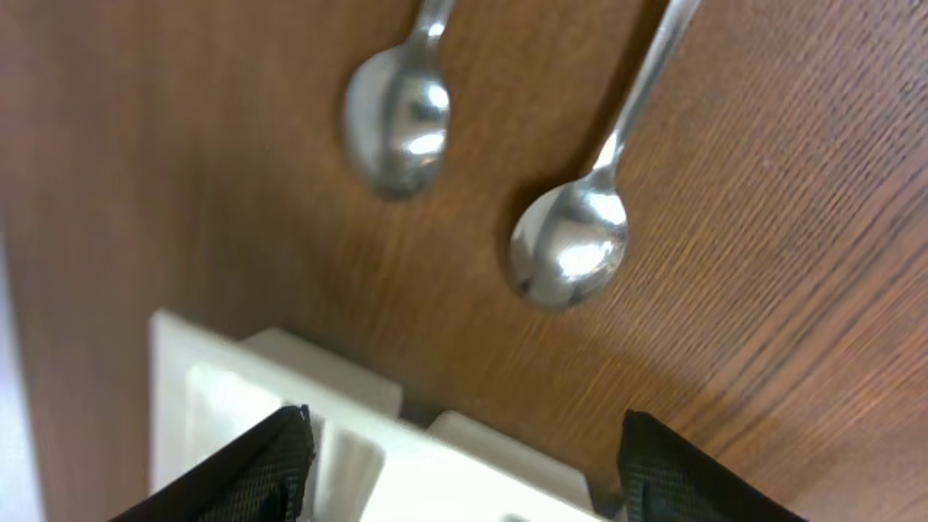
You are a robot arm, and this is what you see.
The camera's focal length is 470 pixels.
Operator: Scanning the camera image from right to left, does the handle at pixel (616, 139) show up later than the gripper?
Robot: No
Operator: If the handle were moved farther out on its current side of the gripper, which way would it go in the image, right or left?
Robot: Right
